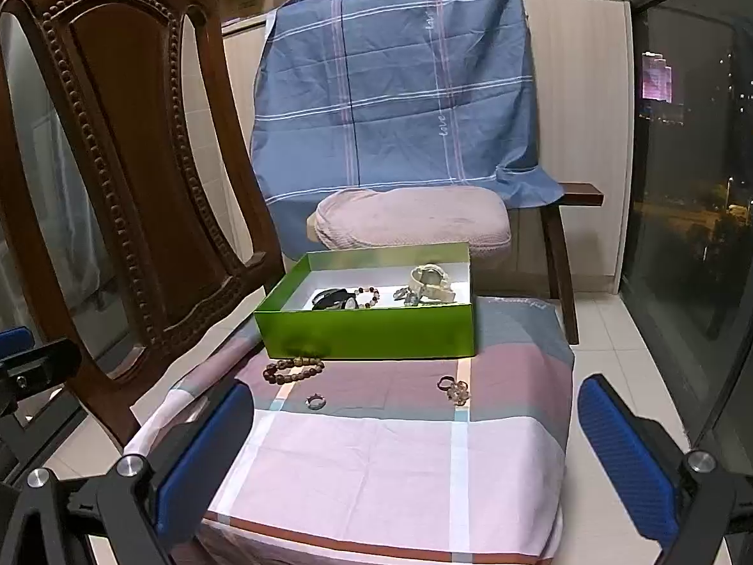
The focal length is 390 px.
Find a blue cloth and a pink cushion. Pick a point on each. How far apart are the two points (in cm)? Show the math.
Blue cloth: at (390, 82), depth: about 117.2 cm
Pink cushion: at (351, 219), depth: about 76.1 cm
Offset in the image plane: about 50.5 cm
Depth offset = 117.2 - 76.1 = 41.1 cm
Distance = sqrt(offset in the image plane^2 + depth offset^2) = sqrt(50.5^2 + 41.1^2) = 65.1 cm
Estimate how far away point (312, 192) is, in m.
1.179
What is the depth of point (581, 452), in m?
0.761
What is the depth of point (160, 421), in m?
0.332
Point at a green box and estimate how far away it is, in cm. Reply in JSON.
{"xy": [429, 331], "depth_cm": 45.3}
